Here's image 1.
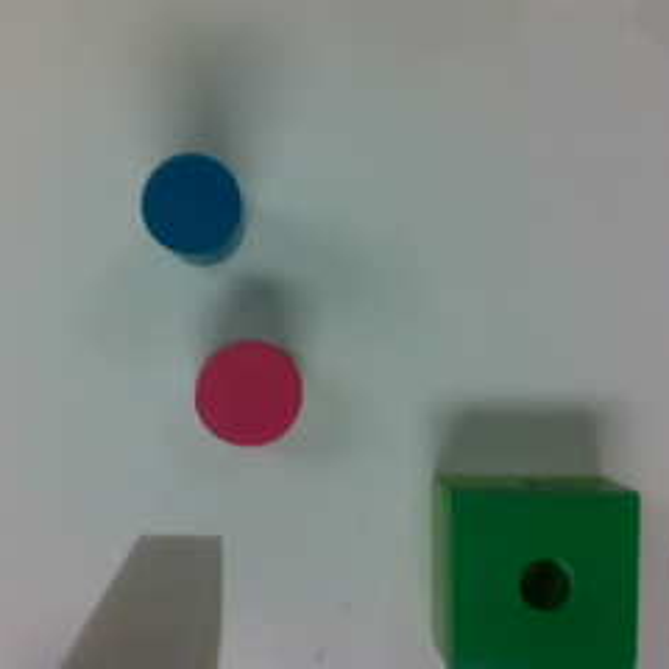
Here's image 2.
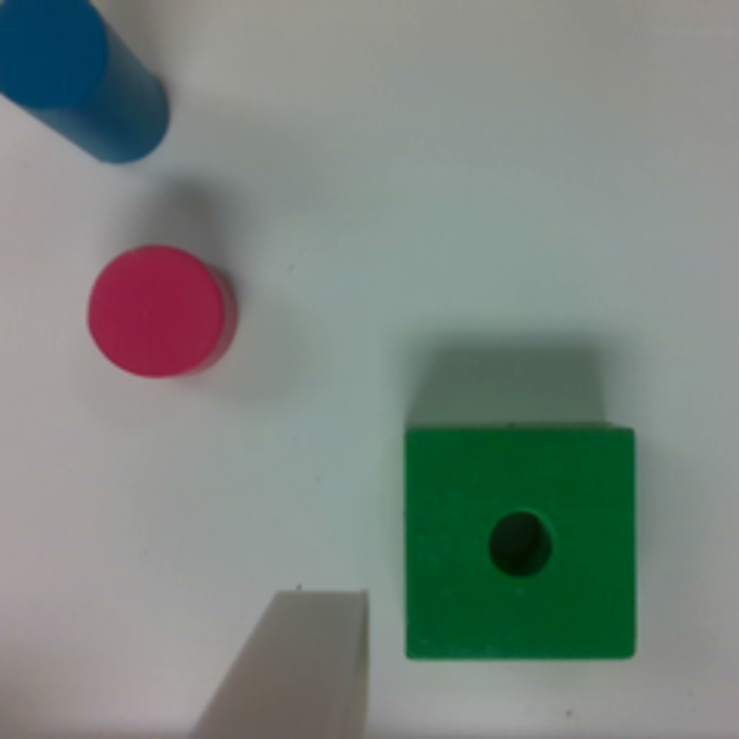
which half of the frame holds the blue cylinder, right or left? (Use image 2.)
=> left
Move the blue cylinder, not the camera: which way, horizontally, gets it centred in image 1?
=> right
